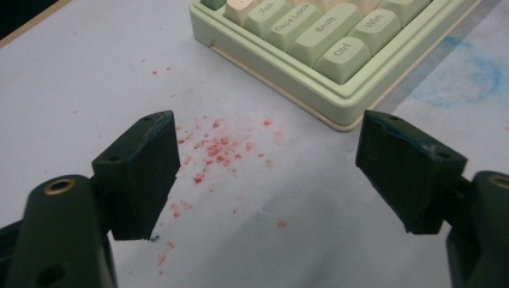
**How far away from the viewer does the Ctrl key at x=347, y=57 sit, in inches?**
The camera is 4.8 inches from the Ctrl key at x=347, y=57.

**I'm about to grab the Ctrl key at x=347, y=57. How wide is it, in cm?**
About 2.2 centimeters across.

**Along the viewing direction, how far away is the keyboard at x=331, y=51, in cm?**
Somewhere near 12.5 centimeters.

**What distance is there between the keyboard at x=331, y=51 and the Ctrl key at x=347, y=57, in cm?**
Around 0.9 centimeters.

